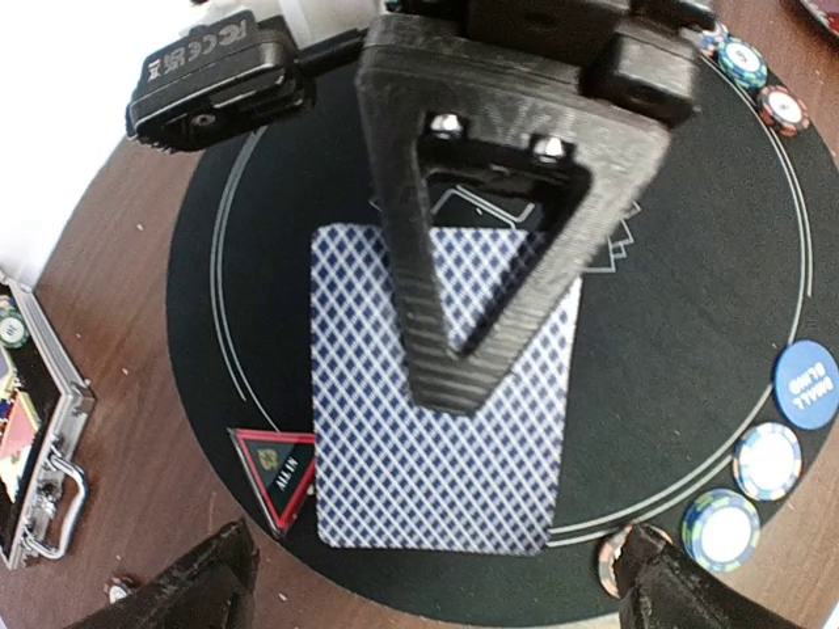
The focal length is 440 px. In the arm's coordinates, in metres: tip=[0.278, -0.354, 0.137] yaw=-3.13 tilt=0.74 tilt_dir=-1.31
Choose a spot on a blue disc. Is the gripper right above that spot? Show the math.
Blue disc: at (805, 370)
Where the gripper would land: (449, 541)
Offset right in the image ≈ 0.180 m
Offset up in the image ≈ 0.055 m
Image right, in the arm's axes = (cos(yaw), sin(yaw)) = (cos(-3.13), sin(-3.13)) = (-1.000, -0.012)
Image up, in the arm's axes = (-sin(yaw), cos(yaw)) = (0.012, -1.000)
Move = offset right * image right + offset up * image up = 0.180 * (-1.000, -0.012) + 0.055 * (0.012, -1.000) = (-0.179, -0.057) m
Target = tip + move = (0.278, -0.354) + (-0.179, -0.057) = (0.099, -0.411) m
Length of the move = sqrt((-0.179)^2 + (-0.057)^2) = 0.188 m
Lined up (within 0.02 m)? 0.188 >= 0.02, so no
